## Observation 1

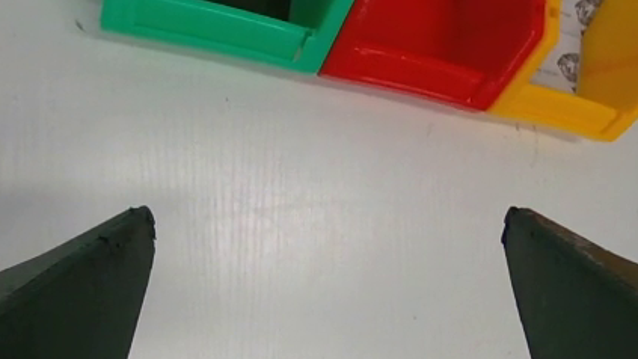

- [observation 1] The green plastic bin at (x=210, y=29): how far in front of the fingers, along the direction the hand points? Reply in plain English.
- About 6 inches.
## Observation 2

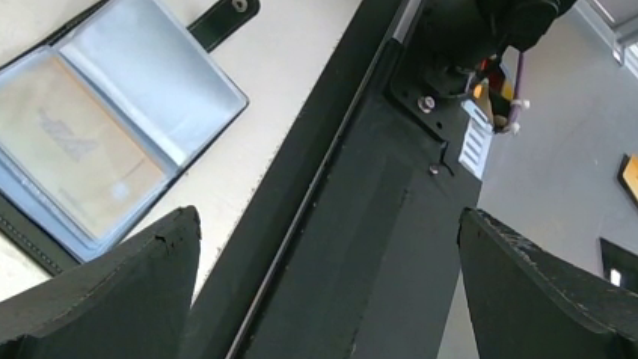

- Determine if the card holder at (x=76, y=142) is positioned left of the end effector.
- Yes.
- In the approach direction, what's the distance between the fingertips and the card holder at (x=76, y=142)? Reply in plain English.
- Something like 4 inches.
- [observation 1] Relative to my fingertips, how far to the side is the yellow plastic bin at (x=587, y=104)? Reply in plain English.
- Around 7 inches right.
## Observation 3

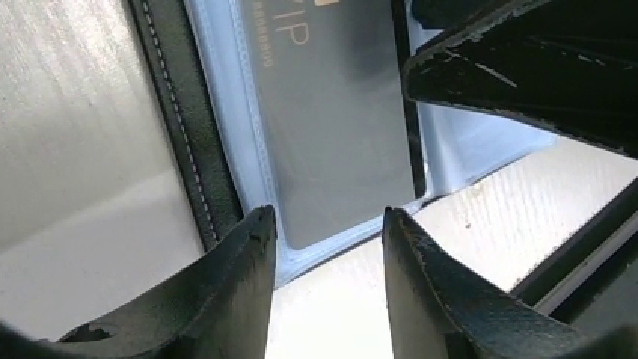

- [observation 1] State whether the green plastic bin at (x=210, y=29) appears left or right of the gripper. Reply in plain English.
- Going by the photo, left.
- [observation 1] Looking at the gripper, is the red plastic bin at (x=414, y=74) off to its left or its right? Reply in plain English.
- Right for the red plastic bin at (x=414, y=74).
